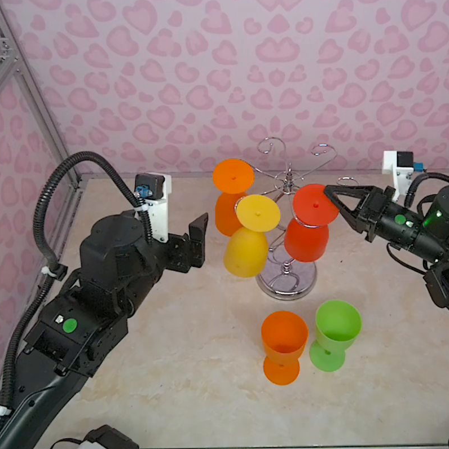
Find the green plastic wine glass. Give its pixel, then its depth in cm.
(338, 322), 82.4 cm
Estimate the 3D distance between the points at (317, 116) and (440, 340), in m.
0.618
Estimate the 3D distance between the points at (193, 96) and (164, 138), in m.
0.163
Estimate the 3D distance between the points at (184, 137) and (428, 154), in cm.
70.0
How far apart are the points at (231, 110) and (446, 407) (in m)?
0.828
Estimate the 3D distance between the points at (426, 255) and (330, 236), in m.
0.200
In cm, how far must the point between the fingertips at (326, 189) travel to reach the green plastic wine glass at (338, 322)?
29.1
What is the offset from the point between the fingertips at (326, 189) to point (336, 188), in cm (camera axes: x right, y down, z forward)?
1.5, -0.1, -0.9
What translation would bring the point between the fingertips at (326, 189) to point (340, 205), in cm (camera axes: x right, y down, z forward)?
1.9, 2.5, -2.4
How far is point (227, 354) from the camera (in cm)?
90.2
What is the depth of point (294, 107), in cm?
109.6
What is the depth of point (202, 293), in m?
0.991
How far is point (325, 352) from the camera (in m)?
0.892
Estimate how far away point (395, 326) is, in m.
0.935
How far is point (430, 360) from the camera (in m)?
0.887
